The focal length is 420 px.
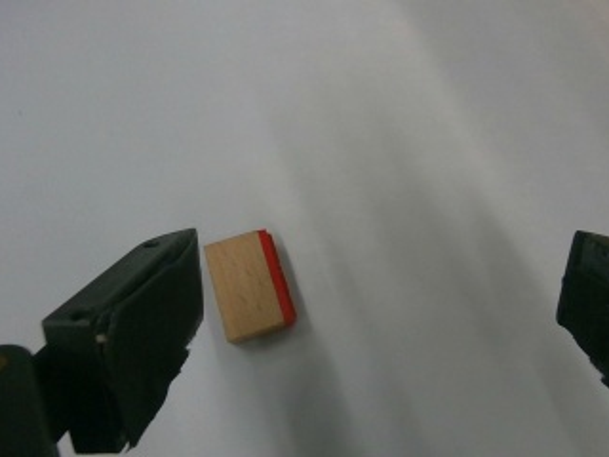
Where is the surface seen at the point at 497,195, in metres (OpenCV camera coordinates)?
(0.085, -0.015, 0.176)

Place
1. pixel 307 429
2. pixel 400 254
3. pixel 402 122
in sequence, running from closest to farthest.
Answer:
pixel 307 429
pixel 400 254
pixel 402 122

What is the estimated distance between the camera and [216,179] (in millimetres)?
176

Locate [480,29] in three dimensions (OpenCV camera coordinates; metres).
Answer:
(0.093, -0.105, 0.210)

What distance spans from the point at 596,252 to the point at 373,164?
11.2 cm

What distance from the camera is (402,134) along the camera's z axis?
0.186 meters

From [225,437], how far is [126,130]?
130 mm

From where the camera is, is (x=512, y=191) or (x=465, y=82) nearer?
(x=512, y=191)

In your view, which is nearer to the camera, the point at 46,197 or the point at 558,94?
the point at 46,197

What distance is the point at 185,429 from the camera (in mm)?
143

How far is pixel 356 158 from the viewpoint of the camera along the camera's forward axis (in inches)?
7.11

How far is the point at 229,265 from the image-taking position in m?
0.148

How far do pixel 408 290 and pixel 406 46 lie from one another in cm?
12.5

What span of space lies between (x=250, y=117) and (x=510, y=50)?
0.139m

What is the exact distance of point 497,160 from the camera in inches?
7.16

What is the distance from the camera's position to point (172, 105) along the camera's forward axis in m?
0.189

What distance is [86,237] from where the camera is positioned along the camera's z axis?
0.167 meters

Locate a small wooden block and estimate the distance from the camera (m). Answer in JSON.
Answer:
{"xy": [246, 288], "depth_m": 0.145}
